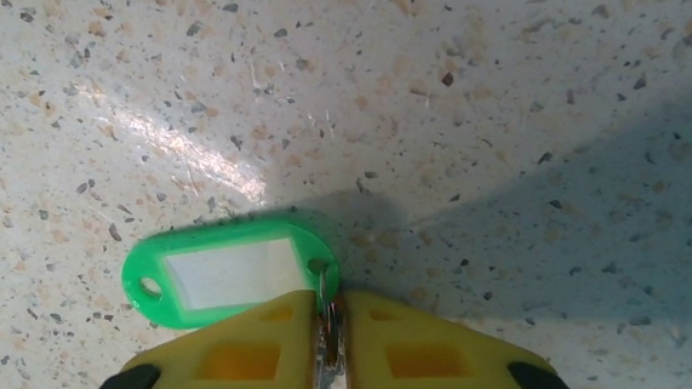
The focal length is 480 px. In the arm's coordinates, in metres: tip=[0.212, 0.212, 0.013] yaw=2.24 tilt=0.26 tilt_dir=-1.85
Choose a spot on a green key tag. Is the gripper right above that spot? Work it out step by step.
Green key tag: at (230, 274)
Where the gripper would land: (330, 314)
Gap right in the picture ≈ -0.021 m
Gap up in the picture ≈ 0.006 m
Picture right, in the arm's axes = (cos(yaw), sin(yaw)) = (cos(2.24), sin(2.24)) = (-0.620, 0.784)
Picture up, in the arm's axes = (-sin(yaw), cos(yaw)) = (-0.784, -0.620)
Move = gap right × picture right + gap up × picture up = -0.021 × (-0.620, 0.784) + 0.006 × (-0.784, -0.620) = (0.008, -0.020) m
Goal = tip + move = (0.212, 0.212) + (0.008, -0.020) = (0.220, 0.192) m
Length of the move = √(0.008² + (-0.020)²) = 0.022 m
Lined up (within 0.02 m)? 0.022 ≥ 0.02, so no
